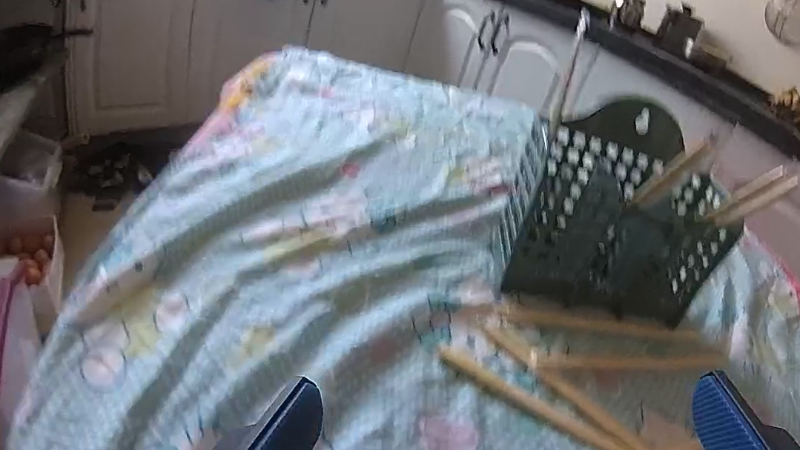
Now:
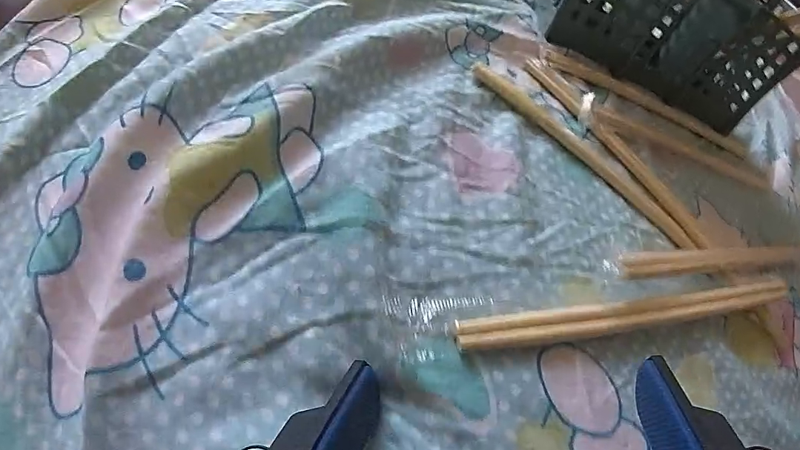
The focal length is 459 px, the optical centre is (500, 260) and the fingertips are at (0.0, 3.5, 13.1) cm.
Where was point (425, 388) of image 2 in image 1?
out of view
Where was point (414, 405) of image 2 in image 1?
out of view
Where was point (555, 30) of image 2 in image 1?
[508, 278]
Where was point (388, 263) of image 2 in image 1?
out of view
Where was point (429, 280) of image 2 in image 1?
out of view
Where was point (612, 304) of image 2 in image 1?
out of view
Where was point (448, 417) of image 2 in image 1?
out of view
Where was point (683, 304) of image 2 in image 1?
out of view
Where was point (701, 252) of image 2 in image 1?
out of view
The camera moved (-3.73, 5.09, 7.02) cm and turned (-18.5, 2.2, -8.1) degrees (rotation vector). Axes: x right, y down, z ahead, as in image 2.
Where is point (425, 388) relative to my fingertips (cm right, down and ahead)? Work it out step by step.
In image 1: out of view, so can't triangulate
Depth ≈ 12.1 cm
Right of the camera ≈ -2.1 cm
Down from the camera ≈ 3.5 cm
Offset = (right, down, depth) - fingertips = (-2.1, 3.5, 12.1) - (0.0, 3.5, 13.1) = (-2.1, 0.0, -1.0) cm
Would the fingertips close on that exact spot? maybe
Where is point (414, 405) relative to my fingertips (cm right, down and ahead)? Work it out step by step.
In image 1: out of view, so can't triangulate
Depth ≈ 11.7 cm
Right of the camera ≈ -2.3 cm
Down from the camera ≈ 3.9 cm
Offset = (right, down, depth) - fingertips = (-2.3, 3.9, 11.7) - (0.0, 3.5, 13.1) = (-2.3, 0.4, -1.4) cm
Would the fingertips close on that exact spot? maybe
